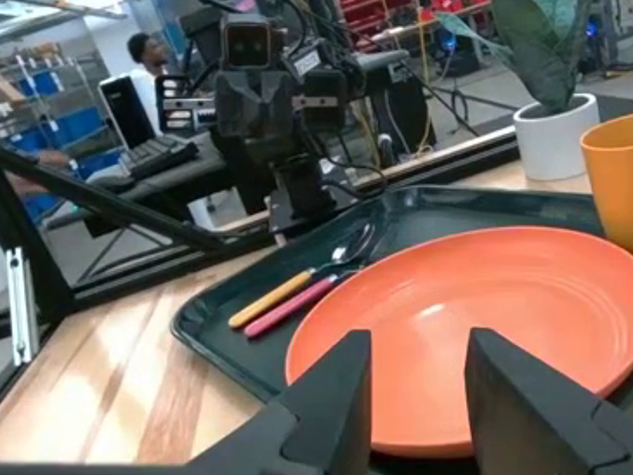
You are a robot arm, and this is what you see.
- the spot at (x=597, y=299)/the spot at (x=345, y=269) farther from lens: The spot at (x=345, y=269)
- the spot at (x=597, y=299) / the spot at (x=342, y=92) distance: 34.3cm
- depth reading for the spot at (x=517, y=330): 37.8cm
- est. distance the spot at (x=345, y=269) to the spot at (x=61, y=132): 441.1cm
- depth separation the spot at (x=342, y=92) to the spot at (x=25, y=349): 10.7cm
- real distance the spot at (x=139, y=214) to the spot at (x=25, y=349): 21.3cm
